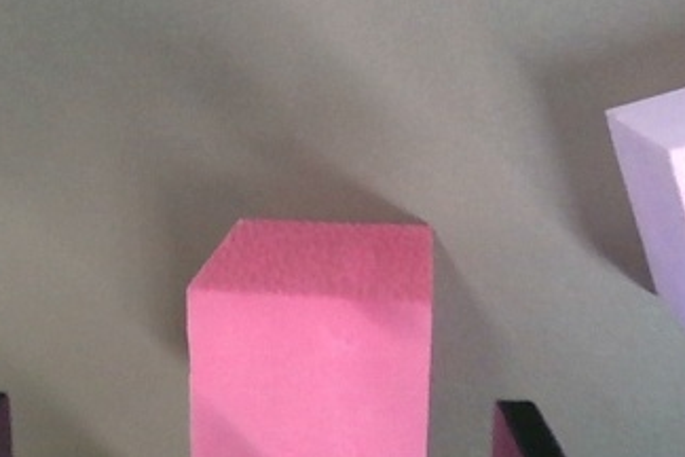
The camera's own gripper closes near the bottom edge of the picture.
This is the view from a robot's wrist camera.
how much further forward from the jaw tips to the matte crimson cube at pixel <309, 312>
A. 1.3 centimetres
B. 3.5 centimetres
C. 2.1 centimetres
B.
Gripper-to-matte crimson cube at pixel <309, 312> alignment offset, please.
Right by 1.1 centimetres and up by 1.6 centimetres.
